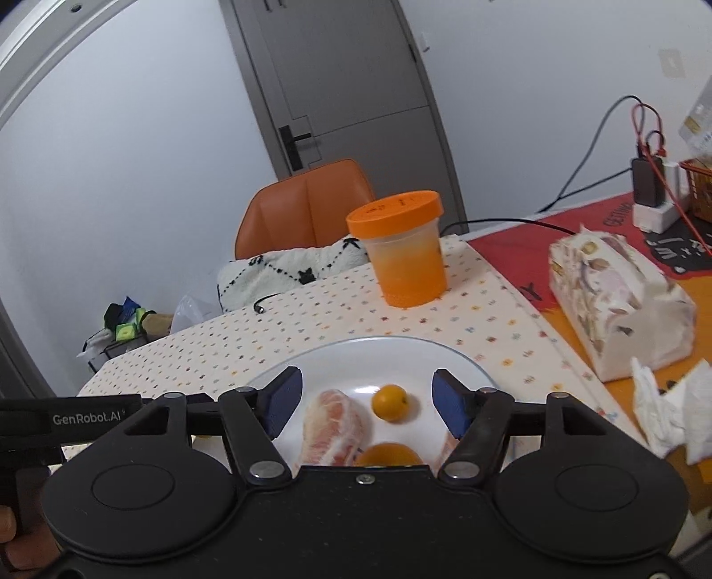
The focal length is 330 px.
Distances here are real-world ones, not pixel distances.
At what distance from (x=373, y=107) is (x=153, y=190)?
1230 millimetres

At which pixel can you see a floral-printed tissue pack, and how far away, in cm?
[619, 307], 16.1 cm

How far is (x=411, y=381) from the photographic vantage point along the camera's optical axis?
221mm

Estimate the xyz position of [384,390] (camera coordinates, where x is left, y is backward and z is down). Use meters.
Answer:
(-0.012, -0.213, 0.063)

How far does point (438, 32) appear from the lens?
3.516ft

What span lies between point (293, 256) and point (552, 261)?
26.95 inches

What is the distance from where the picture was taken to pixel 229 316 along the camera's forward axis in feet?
1.646

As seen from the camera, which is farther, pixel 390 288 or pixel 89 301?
pixel 89 301

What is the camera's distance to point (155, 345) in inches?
19.68

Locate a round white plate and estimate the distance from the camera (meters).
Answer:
[392,356], 0.235 meters

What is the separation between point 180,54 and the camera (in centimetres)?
118.9

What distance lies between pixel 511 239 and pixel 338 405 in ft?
1.105

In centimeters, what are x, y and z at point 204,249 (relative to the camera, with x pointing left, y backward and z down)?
(86.1, -162.7, -24.1)

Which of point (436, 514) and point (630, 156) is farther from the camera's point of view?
point (630, 156)

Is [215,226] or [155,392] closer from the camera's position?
[155,392]

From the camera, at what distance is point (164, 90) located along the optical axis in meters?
1.257

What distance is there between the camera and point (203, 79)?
127.8cm

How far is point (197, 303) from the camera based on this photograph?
1.554m

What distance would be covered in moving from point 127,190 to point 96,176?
0.857 feet
